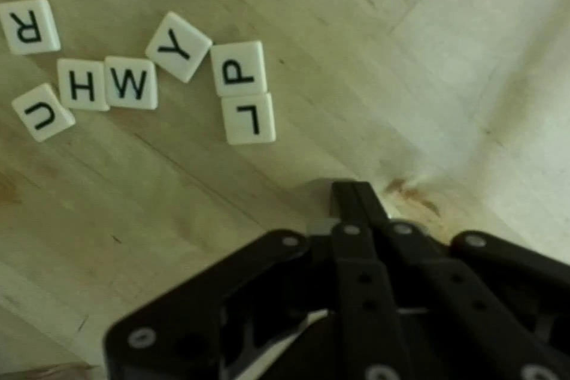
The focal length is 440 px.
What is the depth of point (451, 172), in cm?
16.8
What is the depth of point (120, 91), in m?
0.166
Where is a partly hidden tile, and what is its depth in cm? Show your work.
Location: (47, 118)
Opposite edges: (29, 91), (57, 132)
Size in pixels = sqrt((57 - 29)**2 + (132 - 91)**2) = 50 px
Physical size ~ 1.8 cm
Distance from the camera = focal length * physical size / size in pixels = 440 * 1.8 / 50 = 15.8 cm
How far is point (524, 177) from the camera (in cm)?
16.6
